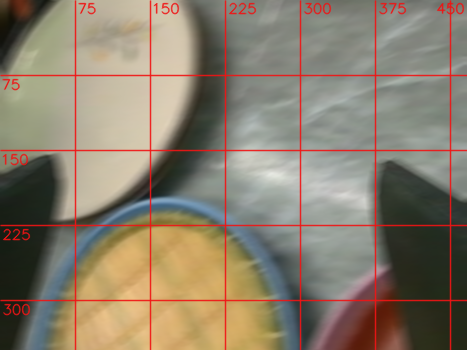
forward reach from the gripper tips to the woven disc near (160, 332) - 0.033 metres.
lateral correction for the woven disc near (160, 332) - 0.041 metres to the left.
